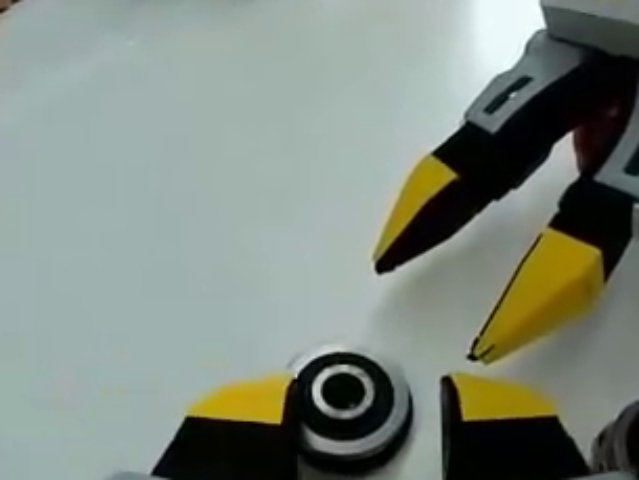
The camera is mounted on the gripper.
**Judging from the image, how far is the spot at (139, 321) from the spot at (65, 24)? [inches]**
About 21.8 inches

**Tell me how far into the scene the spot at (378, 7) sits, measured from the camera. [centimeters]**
About 47.7 centimeters

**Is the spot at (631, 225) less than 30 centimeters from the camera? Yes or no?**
Yes

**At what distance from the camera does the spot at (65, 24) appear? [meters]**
About 0.508 meters

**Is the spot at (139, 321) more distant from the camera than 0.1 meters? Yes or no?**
Yes

